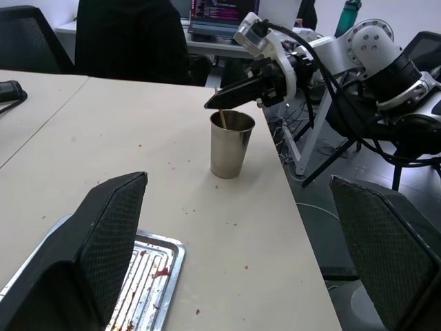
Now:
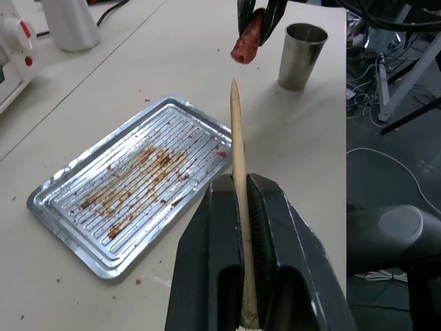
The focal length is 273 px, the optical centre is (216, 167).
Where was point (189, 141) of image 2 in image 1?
hidden
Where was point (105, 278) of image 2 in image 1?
out of view
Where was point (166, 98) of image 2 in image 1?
hidden
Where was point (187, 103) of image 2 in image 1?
hidden
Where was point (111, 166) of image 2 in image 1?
out of view
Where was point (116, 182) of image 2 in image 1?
out of view
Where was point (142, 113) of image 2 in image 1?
hidden
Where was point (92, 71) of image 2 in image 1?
out of view
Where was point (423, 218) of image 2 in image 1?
hidden
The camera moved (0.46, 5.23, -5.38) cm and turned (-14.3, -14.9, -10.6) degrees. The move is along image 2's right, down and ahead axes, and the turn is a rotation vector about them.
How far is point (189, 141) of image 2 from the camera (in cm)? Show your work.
In image 1: hidden, so can't triangulate
Depth by eye ~ 33.4 cm
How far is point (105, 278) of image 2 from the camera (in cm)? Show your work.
In image 1: out of view, so can't triangulate
Depth by eye ~ 23.5 cm
